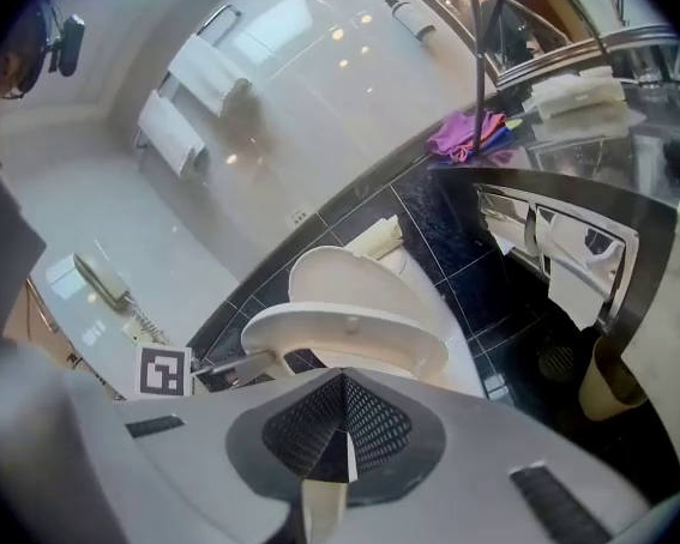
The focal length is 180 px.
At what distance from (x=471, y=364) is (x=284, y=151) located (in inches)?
31.18

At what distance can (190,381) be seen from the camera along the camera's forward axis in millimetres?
153

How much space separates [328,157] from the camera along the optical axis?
0.472 m

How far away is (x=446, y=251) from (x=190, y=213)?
0.973 meters

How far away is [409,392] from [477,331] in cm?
95.8

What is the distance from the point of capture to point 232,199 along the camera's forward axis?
1.808 feet

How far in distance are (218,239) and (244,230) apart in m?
0.131

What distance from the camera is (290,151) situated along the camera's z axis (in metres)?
0.469

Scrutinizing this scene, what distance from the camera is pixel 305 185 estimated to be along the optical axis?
1.692 ft

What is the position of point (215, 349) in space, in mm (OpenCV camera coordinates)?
(-410, 250, 501)

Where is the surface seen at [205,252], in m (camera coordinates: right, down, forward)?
(-0.557, -0.084, 0.656)

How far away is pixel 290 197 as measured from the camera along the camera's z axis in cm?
53.7

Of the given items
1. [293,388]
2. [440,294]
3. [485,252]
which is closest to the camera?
[293,388]

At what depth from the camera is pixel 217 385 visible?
185 millimetres

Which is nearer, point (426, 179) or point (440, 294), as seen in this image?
point (426, 179)

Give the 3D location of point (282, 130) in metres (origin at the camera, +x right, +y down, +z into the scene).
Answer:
(-0.167, -0.411, 0.438)

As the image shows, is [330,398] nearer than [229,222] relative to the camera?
Yes

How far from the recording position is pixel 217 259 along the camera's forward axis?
0.680m

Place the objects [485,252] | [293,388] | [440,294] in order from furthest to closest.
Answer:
[440,294] → [485,252] → [293,388]

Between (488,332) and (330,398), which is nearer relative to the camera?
(330,398)

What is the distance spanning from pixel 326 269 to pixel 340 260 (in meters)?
0.042

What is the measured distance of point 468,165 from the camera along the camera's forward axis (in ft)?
0.900

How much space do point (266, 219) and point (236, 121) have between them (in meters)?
0.333
